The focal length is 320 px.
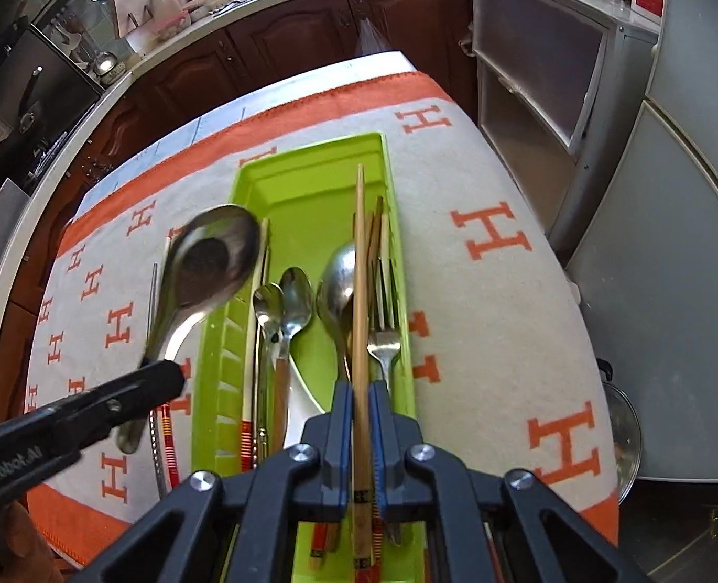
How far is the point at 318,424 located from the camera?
95 millimetres

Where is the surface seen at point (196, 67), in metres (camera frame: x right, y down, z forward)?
(-0.511, -0.717, 0.734)

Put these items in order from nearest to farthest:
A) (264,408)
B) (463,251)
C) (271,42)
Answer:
1. (264,408)
2. (463,251)
3. (271,42)

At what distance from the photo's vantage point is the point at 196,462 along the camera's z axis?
136 millimetres

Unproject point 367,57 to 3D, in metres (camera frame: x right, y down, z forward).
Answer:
(0.012, -0.356, 0.392)

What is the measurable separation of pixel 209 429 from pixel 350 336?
0.320 ft

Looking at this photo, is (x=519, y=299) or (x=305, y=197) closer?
(x=519, y=299)

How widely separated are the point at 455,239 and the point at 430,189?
0.169ft

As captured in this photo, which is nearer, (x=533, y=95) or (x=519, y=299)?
(x=519, y=299)

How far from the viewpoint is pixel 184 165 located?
1.160ft

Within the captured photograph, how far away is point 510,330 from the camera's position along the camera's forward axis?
17.5 centimetres

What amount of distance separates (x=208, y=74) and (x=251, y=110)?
0.671 metres

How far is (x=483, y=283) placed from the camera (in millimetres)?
193

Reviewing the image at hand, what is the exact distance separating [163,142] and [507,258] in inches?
21.32

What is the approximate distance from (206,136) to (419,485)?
0.474 metres

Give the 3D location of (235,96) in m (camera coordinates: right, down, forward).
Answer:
(-0.406, -0.653, 0.864)

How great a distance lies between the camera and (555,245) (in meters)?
0.719

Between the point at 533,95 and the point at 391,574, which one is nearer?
the point at 391,574

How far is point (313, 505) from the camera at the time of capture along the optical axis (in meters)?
0.063

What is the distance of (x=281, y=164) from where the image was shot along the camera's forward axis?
0.234 meters

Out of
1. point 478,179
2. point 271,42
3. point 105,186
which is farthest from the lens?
point 271,42

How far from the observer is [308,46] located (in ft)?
2.505

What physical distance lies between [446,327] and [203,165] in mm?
335
